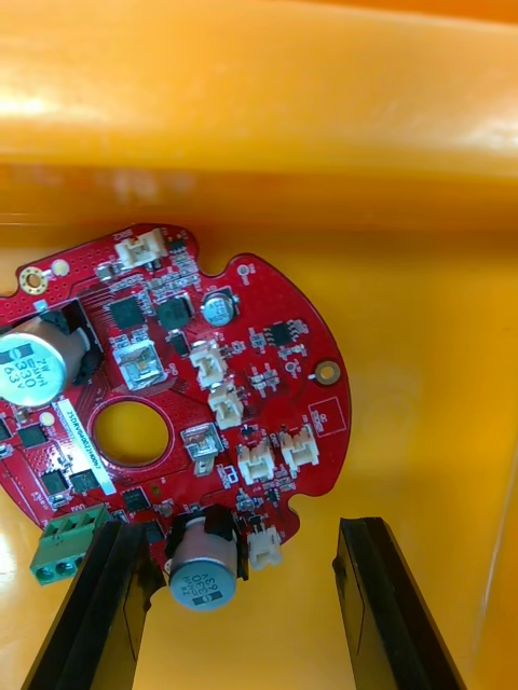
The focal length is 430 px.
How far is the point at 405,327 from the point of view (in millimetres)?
117

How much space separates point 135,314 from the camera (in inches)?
3.77

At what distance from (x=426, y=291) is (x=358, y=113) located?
0.280ft

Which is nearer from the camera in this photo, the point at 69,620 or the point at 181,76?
the point at 181,76

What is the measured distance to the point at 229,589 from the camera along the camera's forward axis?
9.6cm

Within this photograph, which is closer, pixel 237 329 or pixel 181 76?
pixel 181 76

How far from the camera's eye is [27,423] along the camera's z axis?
0.328ft

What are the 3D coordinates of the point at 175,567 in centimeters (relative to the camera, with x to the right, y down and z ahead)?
(-1.6, 5.2, 9.4)

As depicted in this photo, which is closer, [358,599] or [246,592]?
[358,599]

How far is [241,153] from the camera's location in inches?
1.56

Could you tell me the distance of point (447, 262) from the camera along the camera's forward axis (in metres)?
0.115

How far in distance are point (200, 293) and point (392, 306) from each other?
0.175 feet

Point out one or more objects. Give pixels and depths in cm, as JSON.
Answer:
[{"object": "round red circuit board", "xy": [161, 399], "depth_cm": 10.2}]

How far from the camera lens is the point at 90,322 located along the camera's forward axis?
0.314ft

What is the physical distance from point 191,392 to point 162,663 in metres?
0.096

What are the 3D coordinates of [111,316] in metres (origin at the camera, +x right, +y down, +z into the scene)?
(-0.031, -0.004, 0.095)

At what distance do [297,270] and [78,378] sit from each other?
5.8cm

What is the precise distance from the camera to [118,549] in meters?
0.089
